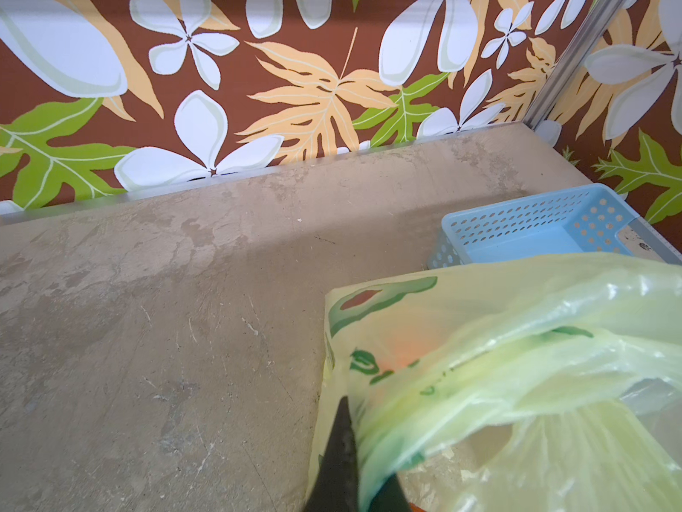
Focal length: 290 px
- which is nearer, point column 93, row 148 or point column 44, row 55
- point column 44, row 55
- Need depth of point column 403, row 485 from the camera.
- 8.7 inches
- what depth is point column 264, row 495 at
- 9.5 inches
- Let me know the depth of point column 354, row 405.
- 3.5 inches
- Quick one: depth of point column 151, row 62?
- 12.6 inches
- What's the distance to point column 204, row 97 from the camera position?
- 14.5 inches
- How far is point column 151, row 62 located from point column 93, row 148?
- 5.0 inches
